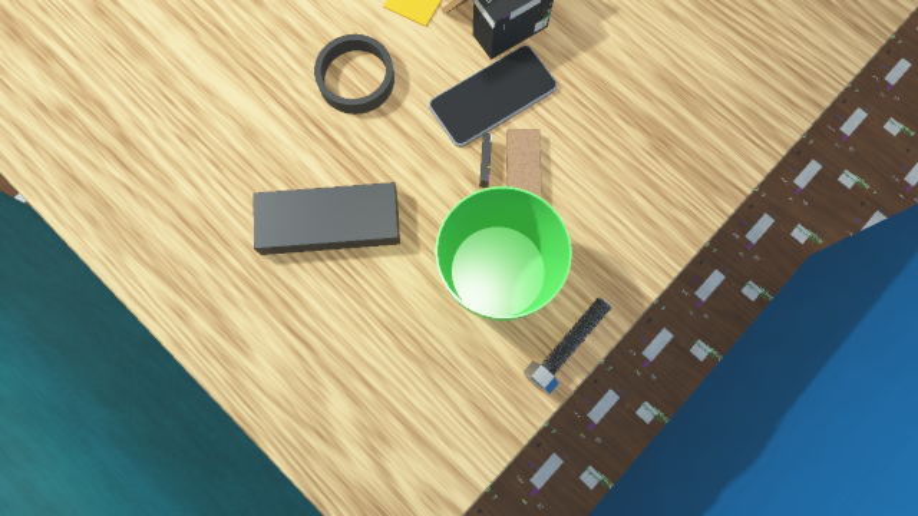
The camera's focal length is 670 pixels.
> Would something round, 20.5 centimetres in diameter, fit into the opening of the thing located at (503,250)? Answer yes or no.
no
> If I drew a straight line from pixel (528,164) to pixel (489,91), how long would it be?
10.5 centimetres
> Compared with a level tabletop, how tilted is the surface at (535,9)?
90 degrees
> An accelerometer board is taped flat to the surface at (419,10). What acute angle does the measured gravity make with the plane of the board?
90 degrees
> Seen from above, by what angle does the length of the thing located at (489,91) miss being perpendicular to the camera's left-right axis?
57 degrees
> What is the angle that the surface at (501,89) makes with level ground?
0 degrees
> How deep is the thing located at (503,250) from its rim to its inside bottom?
9.1 centimetres
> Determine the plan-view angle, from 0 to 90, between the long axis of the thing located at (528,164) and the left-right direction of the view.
90 degrees
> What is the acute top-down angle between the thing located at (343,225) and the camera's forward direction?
85 degrees
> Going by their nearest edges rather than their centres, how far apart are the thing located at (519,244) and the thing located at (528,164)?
2.0 centimetres
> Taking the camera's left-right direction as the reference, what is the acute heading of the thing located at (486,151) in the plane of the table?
86 degrees
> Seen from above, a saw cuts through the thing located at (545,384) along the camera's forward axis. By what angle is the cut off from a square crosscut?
48 degrees
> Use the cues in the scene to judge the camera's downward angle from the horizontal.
76 degrees
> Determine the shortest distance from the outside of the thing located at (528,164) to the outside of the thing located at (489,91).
1.3 centimetres
